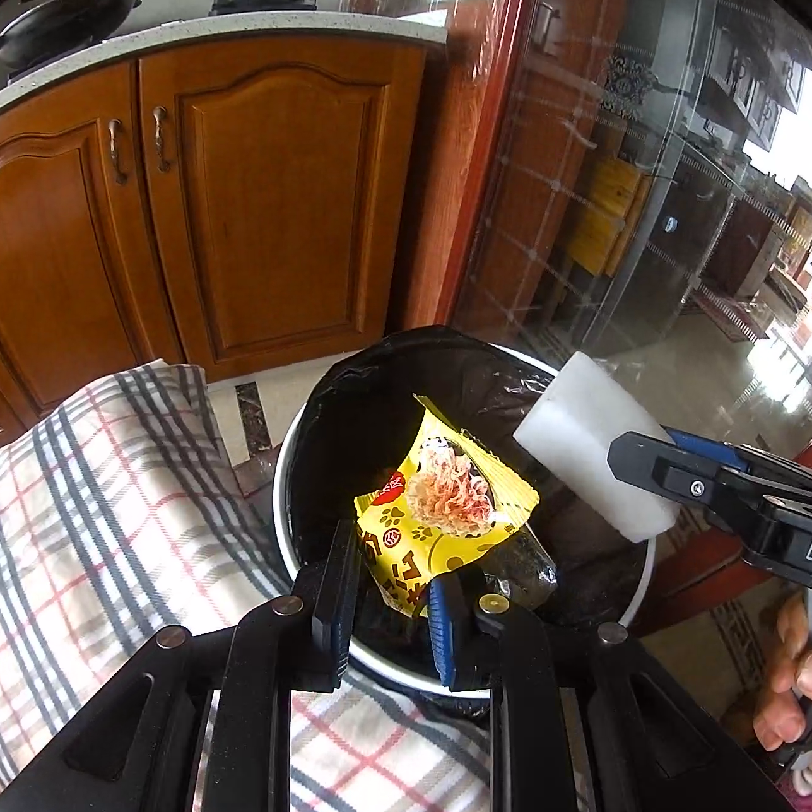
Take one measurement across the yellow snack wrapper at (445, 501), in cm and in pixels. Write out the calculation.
Physical span ≈ 5.0 cm
Edges: (379, 586), (487, 450)
Span in the image = √((487 - 379)² + (586 - 450)²) = 174 px
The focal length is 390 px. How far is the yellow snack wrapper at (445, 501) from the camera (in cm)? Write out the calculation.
Depth = focal length · physical span / span in the image = 390 · 5.0 / 174 = 11.2 cm
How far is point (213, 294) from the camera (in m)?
0.630
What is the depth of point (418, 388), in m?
0.228
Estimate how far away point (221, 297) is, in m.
0.642
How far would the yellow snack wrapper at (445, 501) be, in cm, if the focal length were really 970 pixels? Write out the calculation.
Depth = focal length · physical span / span in the image = 970 · 5.0 / 174 = 27.9 cm
